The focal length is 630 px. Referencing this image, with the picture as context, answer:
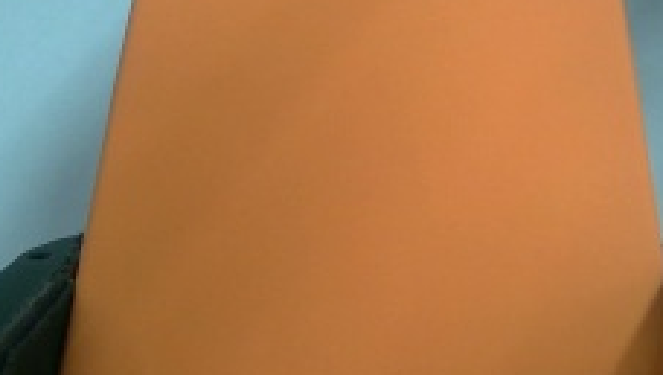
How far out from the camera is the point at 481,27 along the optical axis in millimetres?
87

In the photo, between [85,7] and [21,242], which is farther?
[85,7]

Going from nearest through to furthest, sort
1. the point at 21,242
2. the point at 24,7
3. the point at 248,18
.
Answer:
the point at 248,18 < the point at 21,242 < the point at 24,7

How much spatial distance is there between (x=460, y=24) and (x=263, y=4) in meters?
0.027

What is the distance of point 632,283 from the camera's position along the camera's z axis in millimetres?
76

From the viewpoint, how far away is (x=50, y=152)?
0.178 m

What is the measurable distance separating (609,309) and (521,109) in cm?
2.7

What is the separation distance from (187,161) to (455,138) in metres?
0.034

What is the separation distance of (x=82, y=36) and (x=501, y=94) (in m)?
0.150

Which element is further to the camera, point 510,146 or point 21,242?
point 21,242

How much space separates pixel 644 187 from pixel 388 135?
32 millimetres

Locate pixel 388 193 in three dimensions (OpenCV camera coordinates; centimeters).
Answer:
(0.7, 0.1, 7.8)

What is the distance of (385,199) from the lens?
78 mm

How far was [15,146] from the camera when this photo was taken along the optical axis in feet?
0.583

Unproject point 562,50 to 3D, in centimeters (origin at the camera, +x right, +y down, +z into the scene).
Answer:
(3.0, -1.8, 8.6)

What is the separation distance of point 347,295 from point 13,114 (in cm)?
14.8

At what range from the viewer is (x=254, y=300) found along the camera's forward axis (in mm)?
72

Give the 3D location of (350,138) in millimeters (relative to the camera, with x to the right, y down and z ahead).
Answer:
(2, -6, 80)

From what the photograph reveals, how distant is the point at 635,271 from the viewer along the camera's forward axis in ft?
0.251

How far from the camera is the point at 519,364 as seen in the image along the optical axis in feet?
0.234

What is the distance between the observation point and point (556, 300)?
7.4cm

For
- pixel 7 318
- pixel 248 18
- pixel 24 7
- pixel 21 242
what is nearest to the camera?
pixel 7 318
